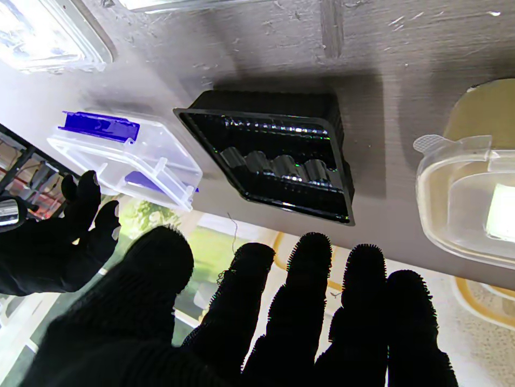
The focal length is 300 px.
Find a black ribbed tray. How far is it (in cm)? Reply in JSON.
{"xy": [271, 134], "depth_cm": 25.2}
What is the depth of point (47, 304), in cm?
73.9
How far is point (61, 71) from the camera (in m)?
0.374
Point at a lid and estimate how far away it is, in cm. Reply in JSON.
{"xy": [124, 147], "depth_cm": 34.5}
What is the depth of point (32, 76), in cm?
43.5
